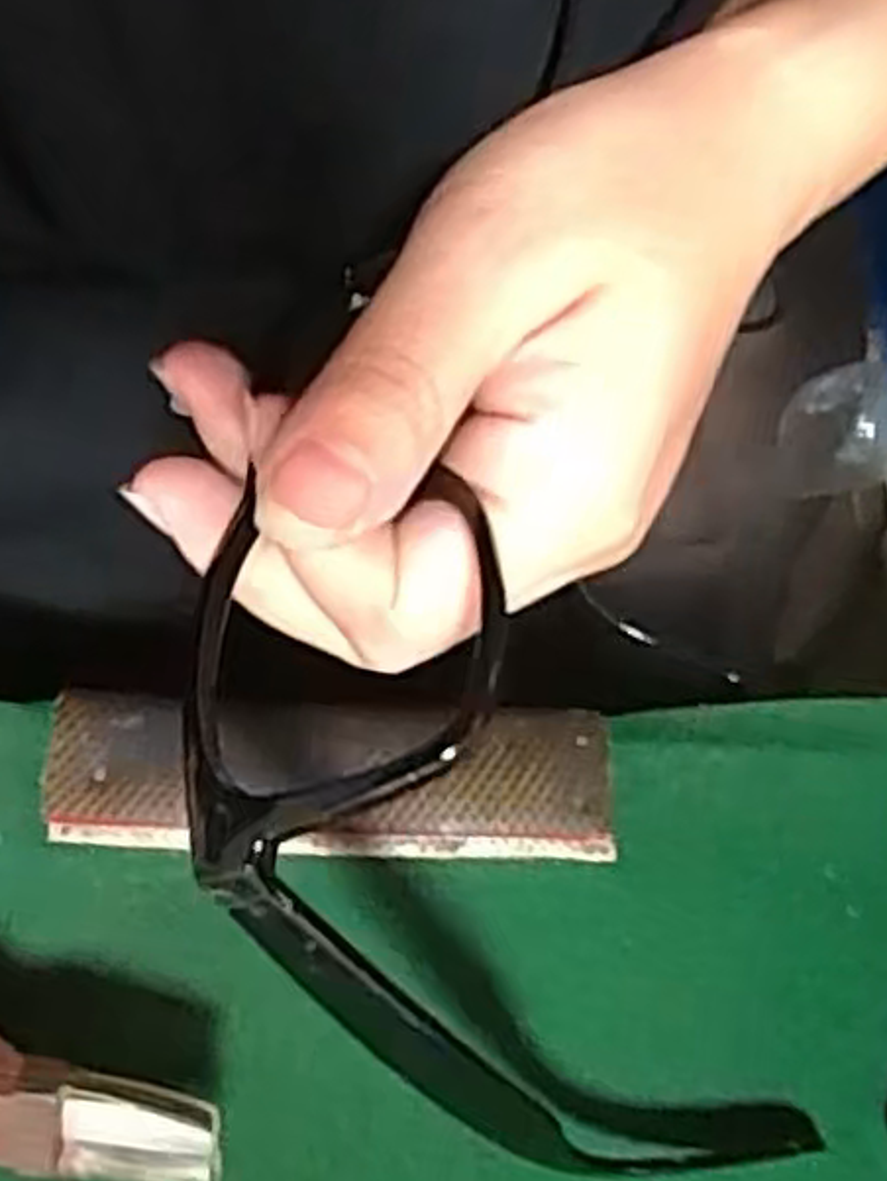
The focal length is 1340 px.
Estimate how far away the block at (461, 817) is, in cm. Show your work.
Opposite edges: (40, 774), (610, 796)
Physical size ~ 12.0 cm
Size in the image = sqrt((610 - 40)**2 + (796 - 774)**2) = 570 px
Distance from the camera = focal length * physical size / size in the image = 1340 * 12.0 / 570 = 28.2 cm
